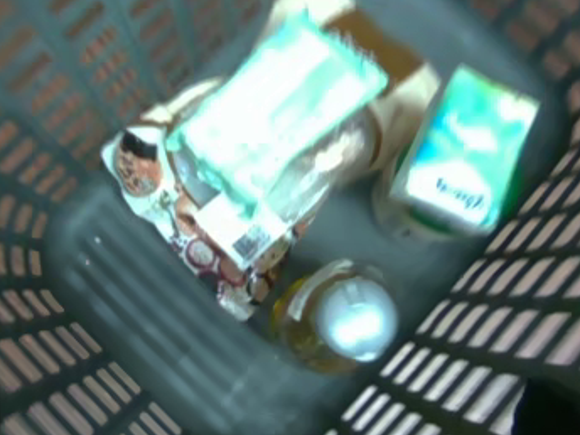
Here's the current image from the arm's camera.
Question: How far from the camera would you say the surface at (398,2) is?
Answer: ~42cm

Question: How far from the camera would you say the surface at (208,118) is?
Answer: ~35cm

Question: How far from the camera would you say the surface at (81,125) is?
Answer: ~32cm

Question: How far from the camera would you say the surface at (332,417) is?
Answer: ~36cm

Question: How far from the camera would you say the surface at (162,69) is?
Answer: ~35cm

